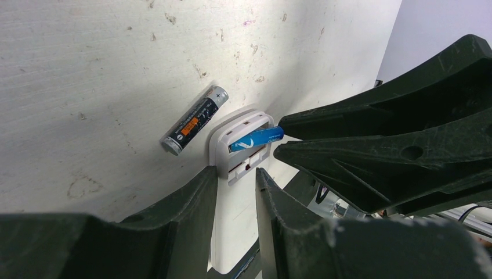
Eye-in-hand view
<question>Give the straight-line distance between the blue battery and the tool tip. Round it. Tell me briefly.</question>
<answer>It measures 3 centimeters.</answer>
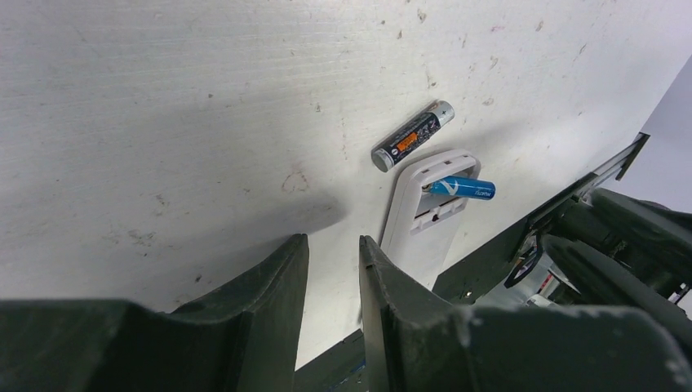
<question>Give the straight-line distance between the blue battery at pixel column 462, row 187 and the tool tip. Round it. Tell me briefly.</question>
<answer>It measures 8 centimeters.</answer>
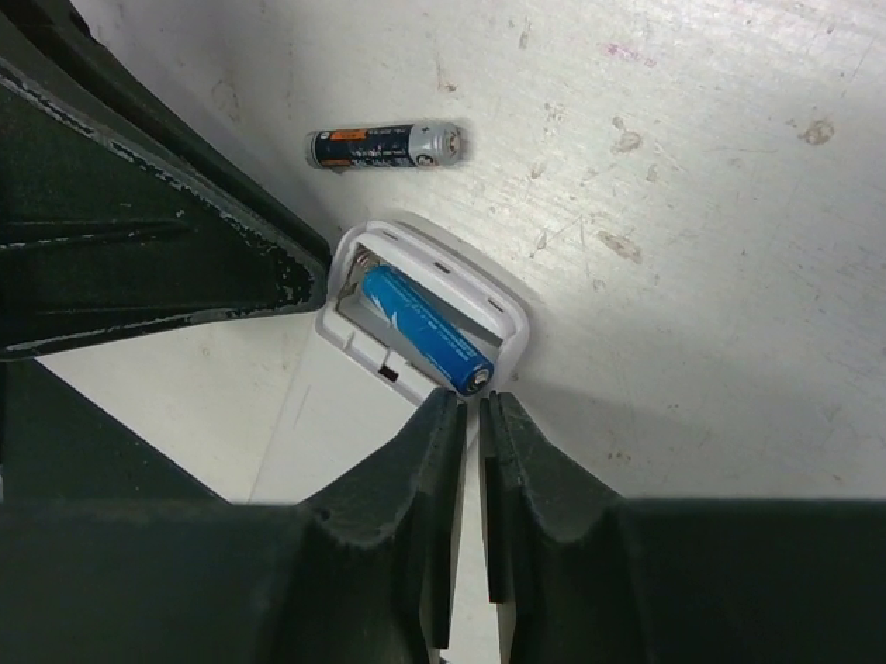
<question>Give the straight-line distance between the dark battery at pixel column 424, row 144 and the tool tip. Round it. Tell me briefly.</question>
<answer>It measures 6 centimeters.</answer>
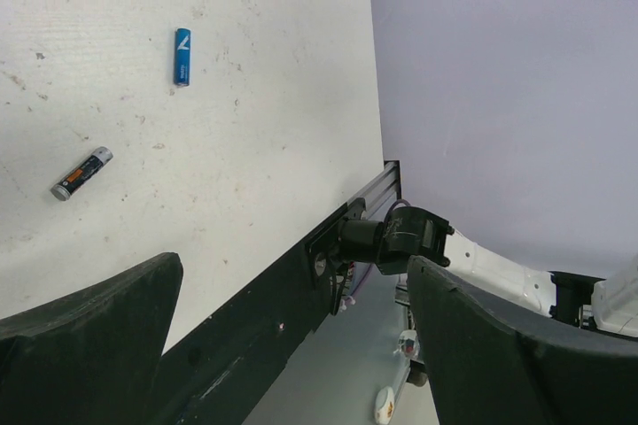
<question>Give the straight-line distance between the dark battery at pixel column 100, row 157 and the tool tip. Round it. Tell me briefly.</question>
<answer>It measures 16 centimeters.</answer>
